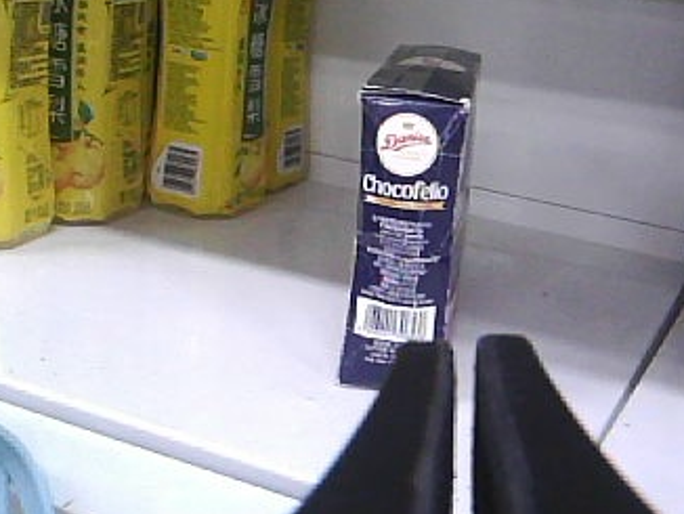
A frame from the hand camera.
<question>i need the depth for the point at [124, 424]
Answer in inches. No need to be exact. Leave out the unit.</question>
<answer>15</answer>
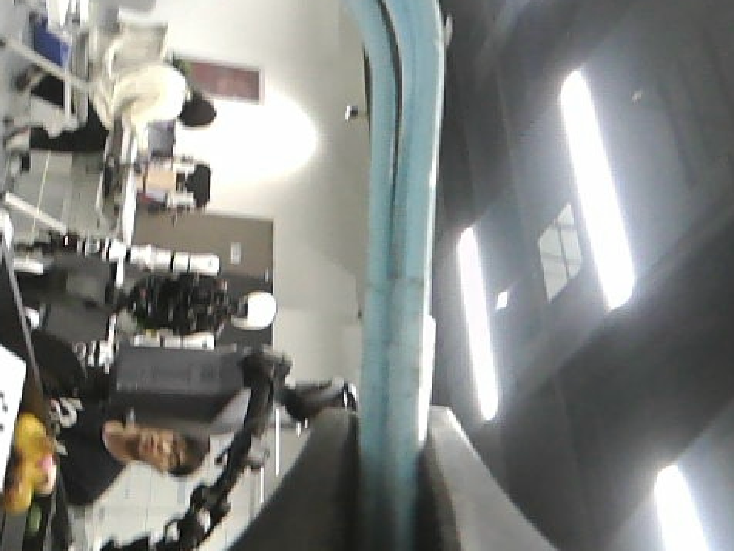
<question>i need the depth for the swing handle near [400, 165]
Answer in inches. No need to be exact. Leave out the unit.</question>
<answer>4</answer>
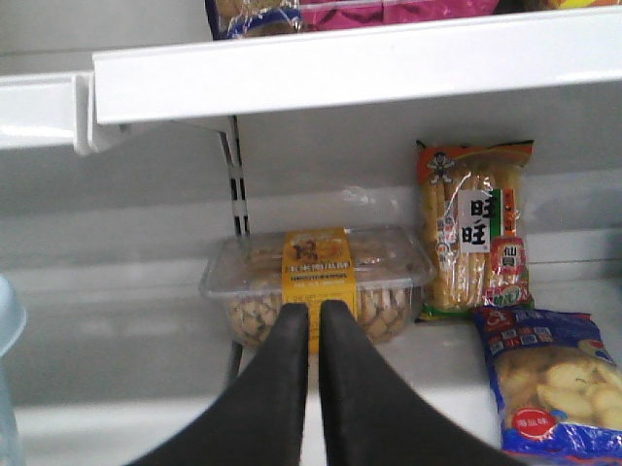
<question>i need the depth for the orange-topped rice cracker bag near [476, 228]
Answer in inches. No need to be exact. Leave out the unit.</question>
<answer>21</answer>
